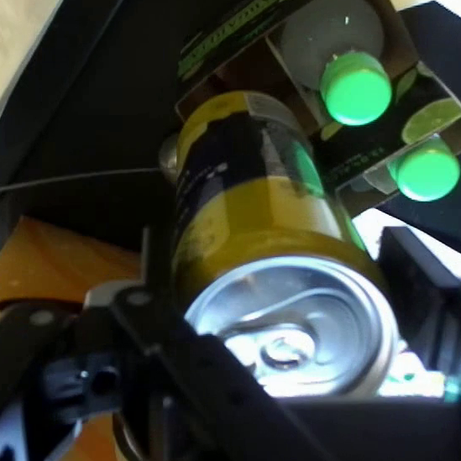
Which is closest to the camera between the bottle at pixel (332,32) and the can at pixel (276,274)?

The can is closest.

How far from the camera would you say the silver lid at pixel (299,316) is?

Estimated at 6.0 in.

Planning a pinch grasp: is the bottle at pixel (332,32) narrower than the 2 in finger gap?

yes

